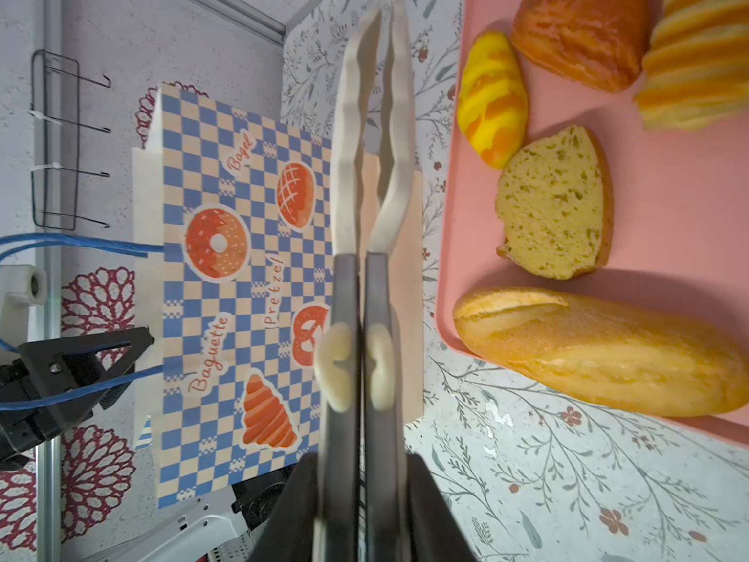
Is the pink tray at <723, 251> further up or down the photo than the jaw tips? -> Up
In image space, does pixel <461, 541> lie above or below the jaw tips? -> Below
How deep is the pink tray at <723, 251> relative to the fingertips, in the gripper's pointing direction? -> 13.2 cm
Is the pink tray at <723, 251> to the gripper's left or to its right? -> Right
